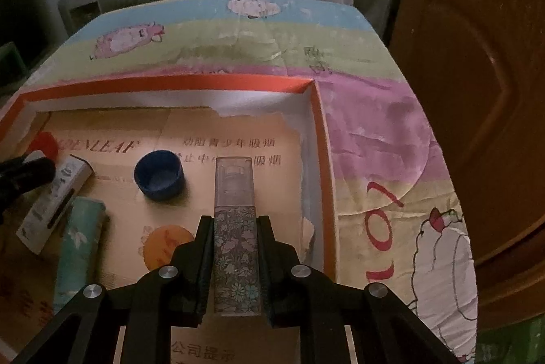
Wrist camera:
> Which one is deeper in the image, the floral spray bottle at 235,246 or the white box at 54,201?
The white box.
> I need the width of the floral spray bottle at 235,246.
Roughly 1.9cm.
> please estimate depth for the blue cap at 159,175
Roughly 15.0cm.
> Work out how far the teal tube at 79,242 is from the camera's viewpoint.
Roughly 11.7cm.
